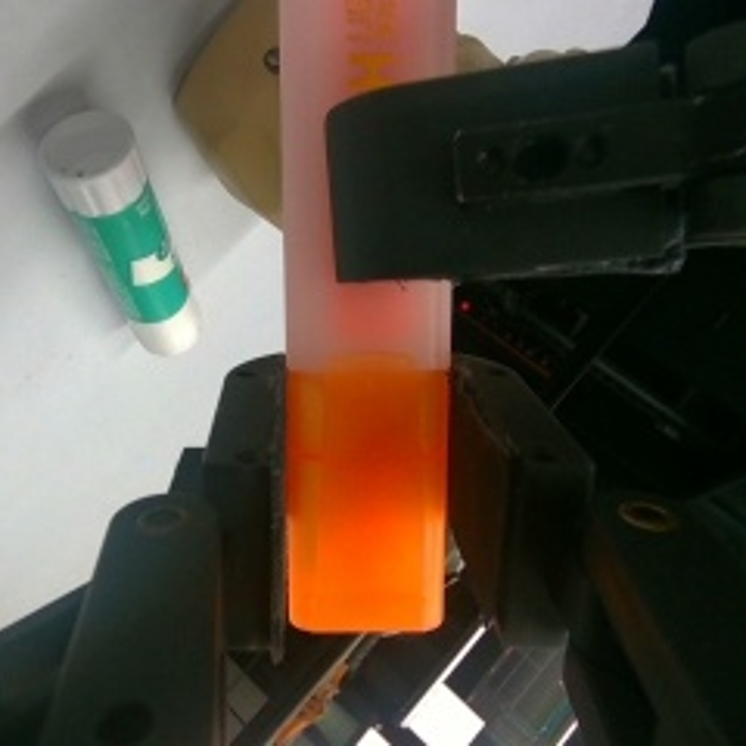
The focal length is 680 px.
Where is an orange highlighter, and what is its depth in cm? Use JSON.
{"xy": [362, 45], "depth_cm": 7.9}
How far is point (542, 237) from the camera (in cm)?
7.6
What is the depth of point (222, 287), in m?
0.29
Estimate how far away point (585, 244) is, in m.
0.07
